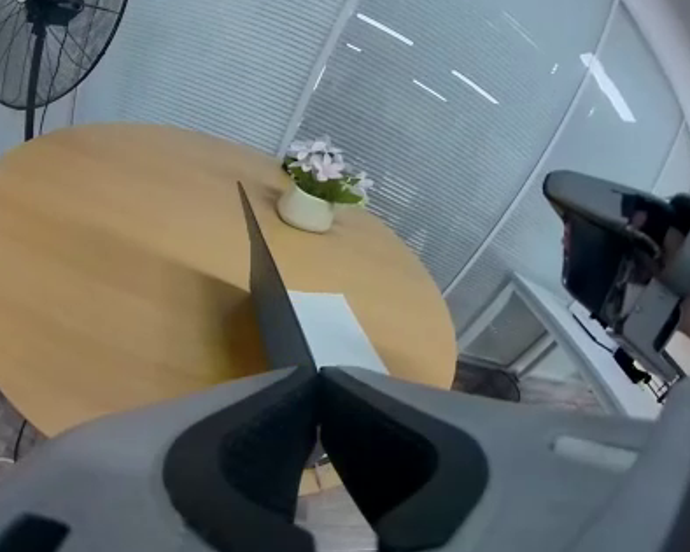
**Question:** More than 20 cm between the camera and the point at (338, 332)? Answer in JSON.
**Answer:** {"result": true}

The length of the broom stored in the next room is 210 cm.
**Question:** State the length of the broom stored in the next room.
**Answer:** The broom is 210 cm long.

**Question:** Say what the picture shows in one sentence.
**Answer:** The picture shows a gripper's view of a round wooden tabletop with a thin upright panel and a small flower pot in a room with glass partitions.

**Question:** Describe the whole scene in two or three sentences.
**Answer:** A round wooden table stands in a room with frosted or blind-covered glass partitions, holding a white pot of pale flowers and a thin upright dark panel with a white flat surface beside it. A fan is at the upper left, and a white table is at the lower right. The dark-tipped jaws of a gripper fill the bottom of the view, with another dark mechanical device at the right.

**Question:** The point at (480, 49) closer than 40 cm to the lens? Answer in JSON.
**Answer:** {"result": false}

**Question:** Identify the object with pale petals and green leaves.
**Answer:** It is a flowering plant, real or artificial, in a white pot.

